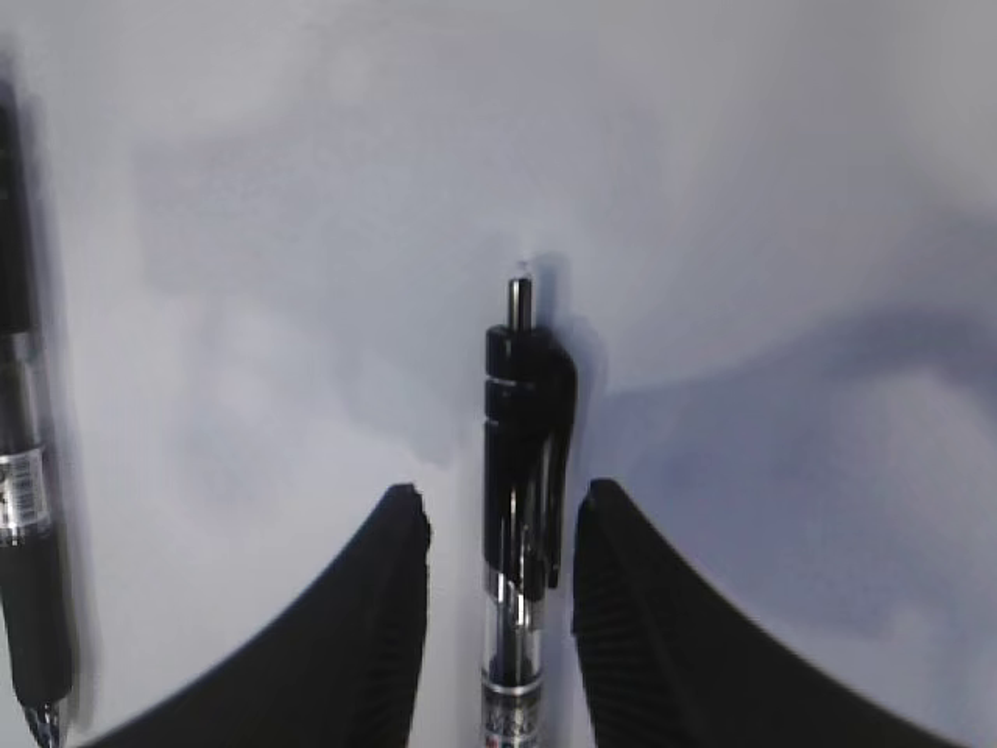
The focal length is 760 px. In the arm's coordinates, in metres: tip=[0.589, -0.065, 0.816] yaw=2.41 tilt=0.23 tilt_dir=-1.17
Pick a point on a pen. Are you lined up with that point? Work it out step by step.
Pen: pixel (531, 385)
Going straight down, the gripper lands at: (508, 466)
Offset right in the picture ≈ 0.004 m
Offset up in the picture ≈ 0.015 m
Picture right, in the arm's axes = (cos(yaw), sin(yaw)) = (cos(2.41), sin(2.41)) = (-0.744, 0.668)
Picture up, in the arm's axes = (-sin(yaw), cos(yaw)) = (-0.668, -0.744)
Move = offset right · picture right + offset up · picture up = 0.004 · (-0.744, 0.668) + 0.015 · (-0.668, -0.744) = (-0.013, -0.008) m
Goal = tip + move = (0.589, -0.065) + (-0.013, -0.008) = (0.576, -0.073) m
Length of the move = √((-0.013)² + (-0.008)²) = 0.015 m
Lined up (within 0.02 m)? 0.015 < 0.02, so yes
